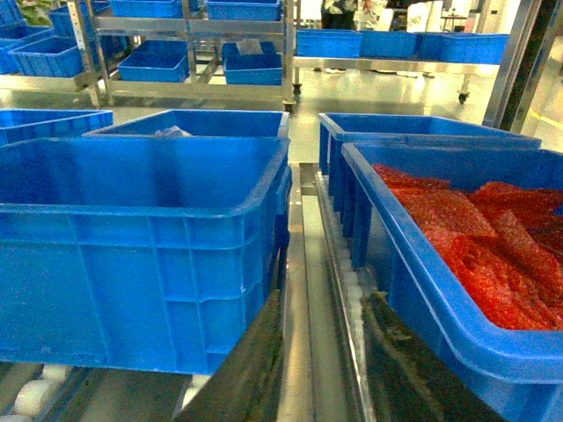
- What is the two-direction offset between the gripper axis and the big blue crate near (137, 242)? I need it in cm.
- It's 12.7 centimetres left and 8.1 centimetres down.
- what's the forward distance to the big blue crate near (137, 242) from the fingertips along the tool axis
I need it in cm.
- 14.7 centimetres or so.
